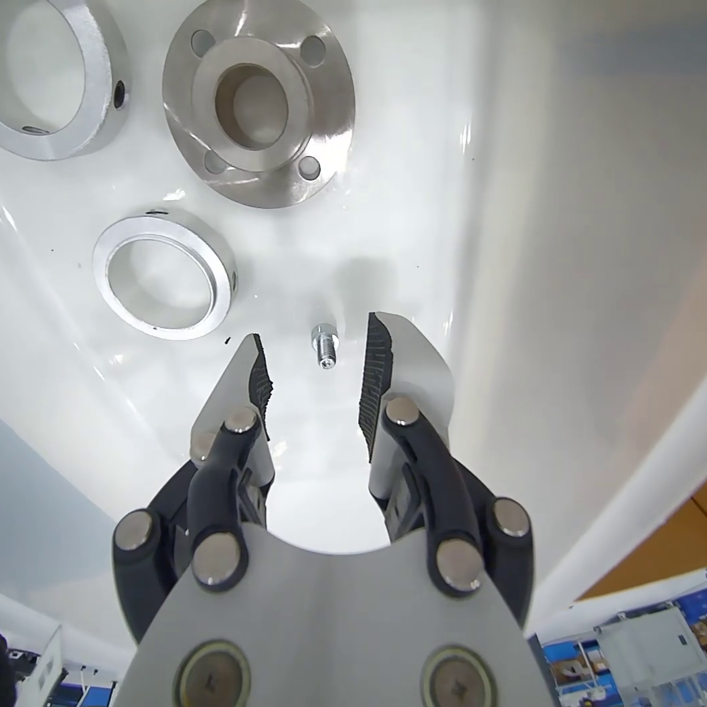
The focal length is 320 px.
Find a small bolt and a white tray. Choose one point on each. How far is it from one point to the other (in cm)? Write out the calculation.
Small bolt: pixel (321, 347), depth ≈ 13.9 cm
White tray: pixel (667, 461), depth ≈ 5.6 cm
Gap in the image plane ≈ 7.4 cm
Depth gap = 13.9 - 5.6 = 8.3 cm
Straight-line distance = sqrt(gap in the image plane^2 + depth gap^2) = sqrt(7.4^2 + 8.3^2) = 11.1 cm
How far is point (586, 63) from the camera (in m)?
0.081
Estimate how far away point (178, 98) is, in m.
0.086
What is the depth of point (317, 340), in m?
0.143
